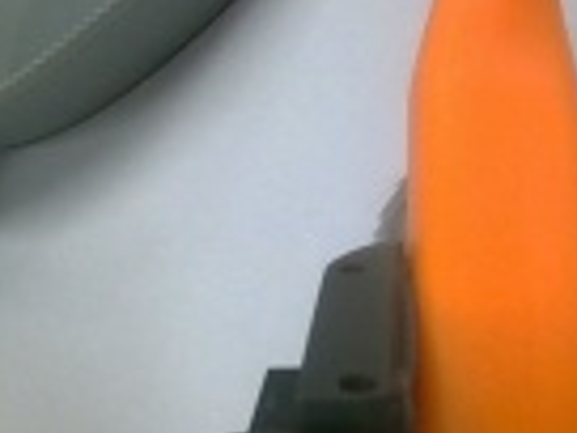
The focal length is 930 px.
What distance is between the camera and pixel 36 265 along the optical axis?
0.827 ft

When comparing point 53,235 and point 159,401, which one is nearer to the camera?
point 159,401

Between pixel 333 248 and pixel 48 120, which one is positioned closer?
pixel 333 248

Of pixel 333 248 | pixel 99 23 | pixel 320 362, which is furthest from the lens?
pixel 99 23

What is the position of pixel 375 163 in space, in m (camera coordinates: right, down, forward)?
(0.019, -0.011, 0.197)

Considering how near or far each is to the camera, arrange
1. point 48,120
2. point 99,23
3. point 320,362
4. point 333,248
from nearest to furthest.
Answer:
point 320,362 → point 333,248 → point 99,23 → point 48,120

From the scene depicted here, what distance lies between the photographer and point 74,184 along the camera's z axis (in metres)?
0.261

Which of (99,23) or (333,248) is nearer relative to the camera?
(333,248)

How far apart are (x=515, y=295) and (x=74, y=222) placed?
0.600 ft

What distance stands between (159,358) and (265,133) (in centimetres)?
5.9

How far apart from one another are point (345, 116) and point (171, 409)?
0.244 feet

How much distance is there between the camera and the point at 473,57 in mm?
102

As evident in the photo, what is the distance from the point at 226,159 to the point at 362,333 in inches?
5.76

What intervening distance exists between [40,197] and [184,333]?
84 mm

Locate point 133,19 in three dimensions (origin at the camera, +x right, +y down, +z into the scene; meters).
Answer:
(-0.038, -0.050, 0.244)

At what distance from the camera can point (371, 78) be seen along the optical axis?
0.694 feet

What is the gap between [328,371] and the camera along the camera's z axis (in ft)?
0.259

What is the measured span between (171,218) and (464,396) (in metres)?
0.153

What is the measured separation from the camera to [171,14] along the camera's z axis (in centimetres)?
25.1

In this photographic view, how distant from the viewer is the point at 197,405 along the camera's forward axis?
0.627 feet

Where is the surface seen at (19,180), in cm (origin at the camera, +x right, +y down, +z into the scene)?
(-7.6, -1.0, 28.0)

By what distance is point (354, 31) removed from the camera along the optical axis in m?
0.224

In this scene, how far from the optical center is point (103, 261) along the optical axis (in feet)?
0.774
